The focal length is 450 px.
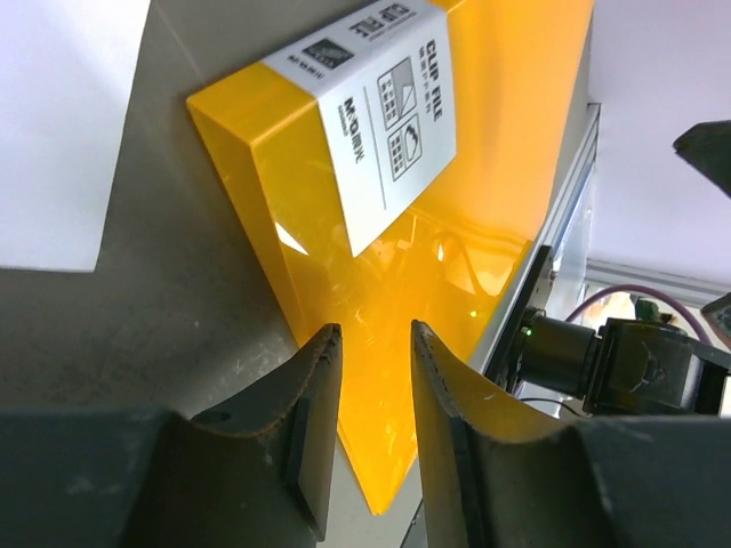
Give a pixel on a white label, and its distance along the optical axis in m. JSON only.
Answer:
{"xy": [366, 114], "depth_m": 0.126}

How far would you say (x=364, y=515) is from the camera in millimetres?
240

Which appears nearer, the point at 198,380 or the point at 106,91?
the point at 106,91

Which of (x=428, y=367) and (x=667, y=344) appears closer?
(x=428, y=367)

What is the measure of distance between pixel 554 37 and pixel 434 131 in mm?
158

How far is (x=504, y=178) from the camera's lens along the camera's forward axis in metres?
0.271

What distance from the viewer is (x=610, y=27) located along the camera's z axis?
43.9 centimetres

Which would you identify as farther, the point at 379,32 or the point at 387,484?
the point at 387,484

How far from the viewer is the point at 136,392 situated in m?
0.107

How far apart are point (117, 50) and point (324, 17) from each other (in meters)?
0.066

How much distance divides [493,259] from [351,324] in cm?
17.0

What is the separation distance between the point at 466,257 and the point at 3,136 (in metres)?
0.213

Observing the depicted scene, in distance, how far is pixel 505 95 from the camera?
226 mm

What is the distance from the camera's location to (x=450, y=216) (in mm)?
215

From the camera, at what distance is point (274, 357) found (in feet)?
0.481

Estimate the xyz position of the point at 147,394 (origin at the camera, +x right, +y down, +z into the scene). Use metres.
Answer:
(-0.055, 0.030, 0.110)

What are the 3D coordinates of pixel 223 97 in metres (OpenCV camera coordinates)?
(-0.034, -0.041, 0.102)

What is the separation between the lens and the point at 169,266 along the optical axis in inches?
4.20
